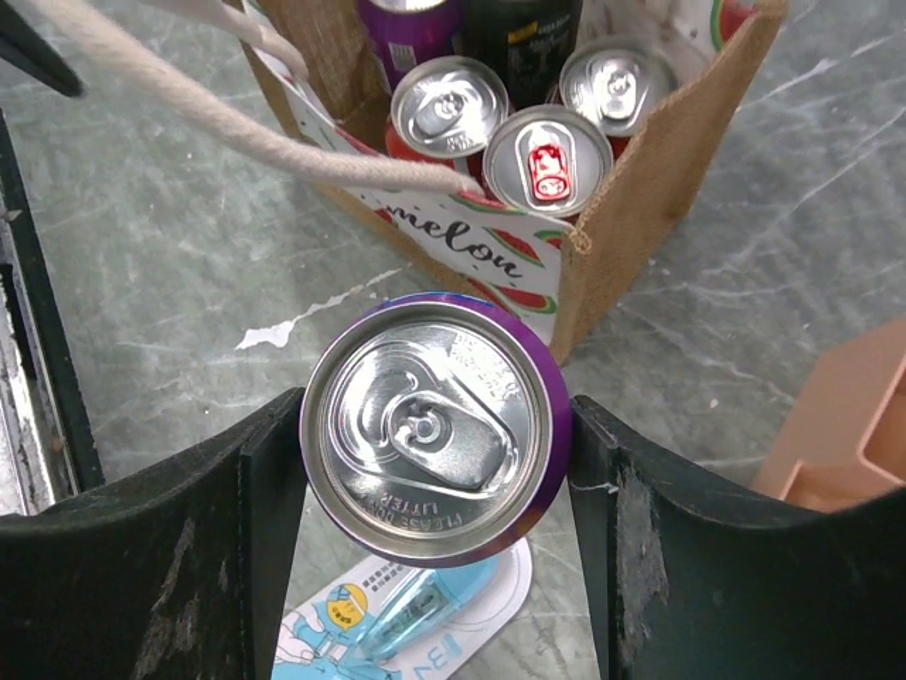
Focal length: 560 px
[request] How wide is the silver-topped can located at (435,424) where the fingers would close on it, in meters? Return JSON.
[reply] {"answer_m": 0.058}
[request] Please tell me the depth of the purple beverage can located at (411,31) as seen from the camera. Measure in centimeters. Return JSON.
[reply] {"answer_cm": 27.7}
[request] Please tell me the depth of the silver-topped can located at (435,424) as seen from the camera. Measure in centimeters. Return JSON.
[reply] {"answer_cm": 11.8}
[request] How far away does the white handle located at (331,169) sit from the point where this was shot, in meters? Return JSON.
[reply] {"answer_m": 0.159}
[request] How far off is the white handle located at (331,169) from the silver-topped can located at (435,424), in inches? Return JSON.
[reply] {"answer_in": 3.3}
